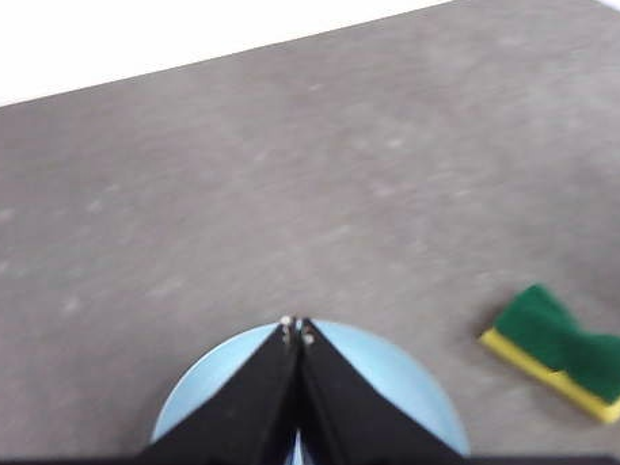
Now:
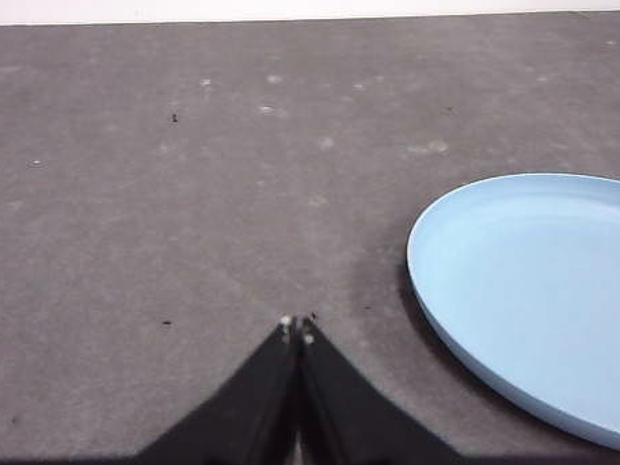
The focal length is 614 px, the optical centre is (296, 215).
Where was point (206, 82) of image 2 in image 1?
out of view
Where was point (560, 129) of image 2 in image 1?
[275, 229]
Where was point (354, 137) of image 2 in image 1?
[94, 292]
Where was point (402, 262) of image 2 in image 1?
hidden
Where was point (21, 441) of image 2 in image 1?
out of view
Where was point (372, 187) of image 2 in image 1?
[117, 363]
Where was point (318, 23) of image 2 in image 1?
[38, 108]
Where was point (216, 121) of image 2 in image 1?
out of view
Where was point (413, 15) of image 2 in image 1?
[136, 76]
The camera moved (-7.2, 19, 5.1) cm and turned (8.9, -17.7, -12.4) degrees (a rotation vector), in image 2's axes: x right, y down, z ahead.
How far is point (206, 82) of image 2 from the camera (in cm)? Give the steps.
In image 1: out of view, so can't triangulate
Depth by eye ≈ 58.4 cm
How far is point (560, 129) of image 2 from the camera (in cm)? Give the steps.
In image 1: (275, 229)
Lens distortion: small
Without the rotation = (275, 229) rotated by (-8.9, 17.7, 12.4) degrees = (456, 344)
Parallax in y = 344 - 129 = 215 px
Pixels from centre = 344 - 215 = 129 px
Depth = (focal length × move down - pixels from centre × move ahead) / parallax = (614 × 19 - 129 × 5.1) / 215 = (11666 - 657.9) / 215 = 11008.1 / 215 = 51.2 cm
